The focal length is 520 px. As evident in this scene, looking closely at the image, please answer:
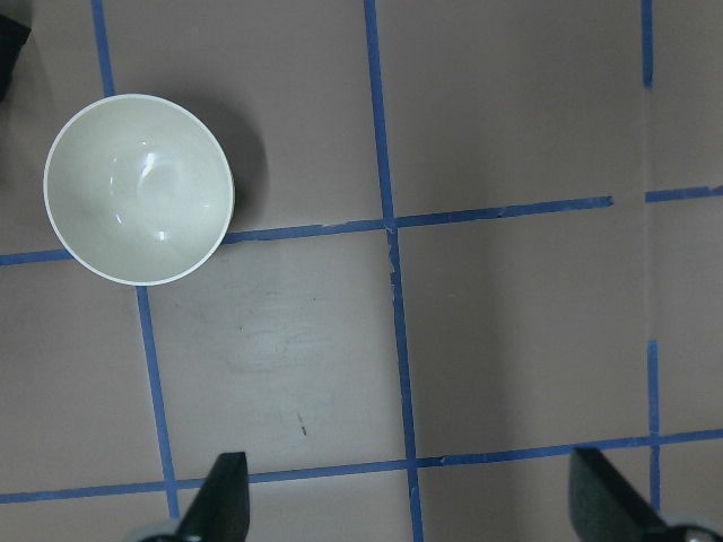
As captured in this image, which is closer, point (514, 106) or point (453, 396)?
point (514, 106)

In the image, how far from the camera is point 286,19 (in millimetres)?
464

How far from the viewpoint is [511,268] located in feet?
1.622

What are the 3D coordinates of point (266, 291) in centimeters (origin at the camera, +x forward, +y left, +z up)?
(49.8, 9.4, -1.8)

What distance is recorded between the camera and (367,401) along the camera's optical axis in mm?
511

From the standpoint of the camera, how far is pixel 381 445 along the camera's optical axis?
0.517 m

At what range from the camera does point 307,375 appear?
0.508m

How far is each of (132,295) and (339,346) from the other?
203 millimetres

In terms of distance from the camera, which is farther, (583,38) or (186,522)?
(583,38)

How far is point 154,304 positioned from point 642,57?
0.504 metres

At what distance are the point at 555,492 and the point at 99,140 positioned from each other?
1.781 ft

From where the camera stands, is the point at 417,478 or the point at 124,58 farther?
the point at 417,478

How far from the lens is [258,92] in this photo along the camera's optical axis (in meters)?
0.473

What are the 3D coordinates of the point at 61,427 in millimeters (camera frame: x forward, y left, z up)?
(513, 297, -152)

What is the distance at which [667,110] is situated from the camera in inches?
18.70

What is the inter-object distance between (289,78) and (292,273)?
178 mm

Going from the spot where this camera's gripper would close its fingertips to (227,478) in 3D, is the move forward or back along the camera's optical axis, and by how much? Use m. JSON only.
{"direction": "back", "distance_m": 0.031}

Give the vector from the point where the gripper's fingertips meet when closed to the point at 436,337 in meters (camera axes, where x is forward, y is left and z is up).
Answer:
(0.343, -0.057, -0.004)

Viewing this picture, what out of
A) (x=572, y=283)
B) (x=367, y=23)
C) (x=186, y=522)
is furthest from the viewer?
(x=572, y=283)

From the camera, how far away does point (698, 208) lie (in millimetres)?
487

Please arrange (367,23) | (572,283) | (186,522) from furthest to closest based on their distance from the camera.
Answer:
(572,283) > (367,23) > (186,522)

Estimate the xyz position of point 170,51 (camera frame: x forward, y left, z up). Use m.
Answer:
(0.469, 0.174, 0.199)

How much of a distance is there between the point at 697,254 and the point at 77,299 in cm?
58.9

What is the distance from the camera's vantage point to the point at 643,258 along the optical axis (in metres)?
0.493

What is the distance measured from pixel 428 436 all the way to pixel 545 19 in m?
0.401

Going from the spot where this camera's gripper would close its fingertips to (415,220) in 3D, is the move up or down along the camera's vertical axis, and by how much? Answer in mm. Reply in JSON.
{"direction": "up", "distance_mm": 106}

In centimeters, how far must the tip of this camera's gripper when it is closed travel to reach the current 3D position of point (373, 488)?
39.6
